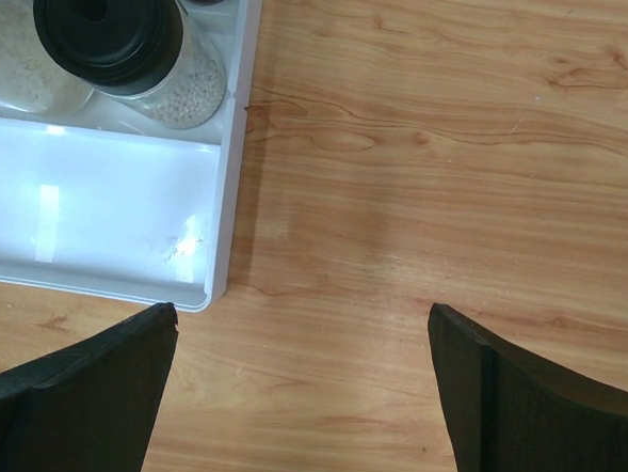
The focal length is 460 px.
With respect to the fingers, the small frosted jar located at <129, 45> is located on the left.
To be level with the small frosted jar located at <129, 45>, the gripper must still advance 12.2 cm.
